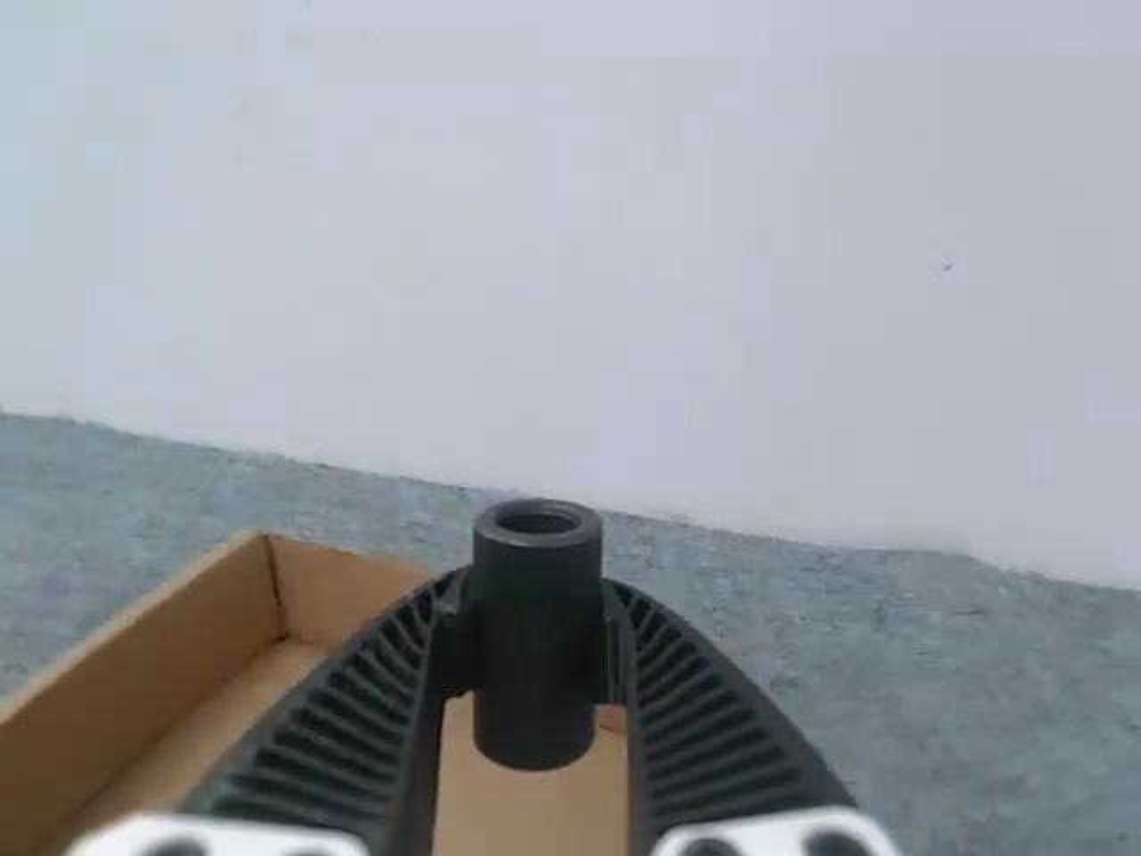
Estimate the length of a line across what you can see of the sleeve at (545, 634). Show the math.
True span ≈ 2.0 cm
Edge pixels: (473, 634), (605, 634)
Apparent span = 605 - 473 = 132 px
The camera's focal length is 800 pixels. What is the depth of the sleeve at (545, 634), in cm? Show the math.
Depth = focal length * true span / apparent span = 800 * 2.0 / 132 = 12.1 cm
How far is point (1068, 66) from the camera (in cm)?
29.6
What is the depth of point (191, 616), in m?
0.263
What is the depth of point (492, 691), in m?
0.121
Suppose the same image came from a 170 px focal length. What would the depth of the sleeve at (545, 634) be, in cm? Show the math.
Depth = focal length * true span / apparent span = 170 * 2.0 / 132 = 2.6 cm
